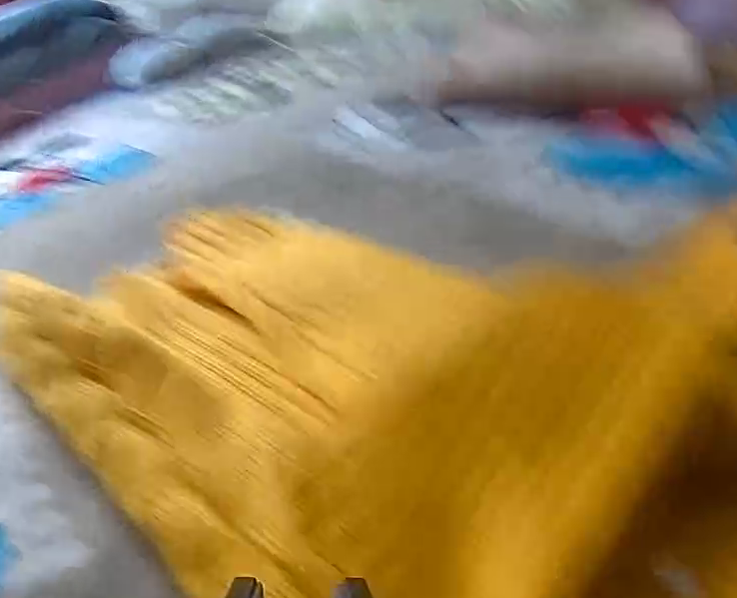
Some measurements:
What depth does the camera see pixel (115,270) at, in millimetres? about 470 mm
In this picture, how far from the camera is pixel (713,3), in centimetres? about 77.2 cm
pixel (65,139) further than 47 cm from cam yes
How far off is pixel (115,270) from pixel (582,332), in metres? about 0.338 m
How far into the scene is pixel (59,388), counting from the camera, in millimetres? about 318 mm
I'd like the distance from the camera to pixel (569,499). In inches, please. about 7.2 in
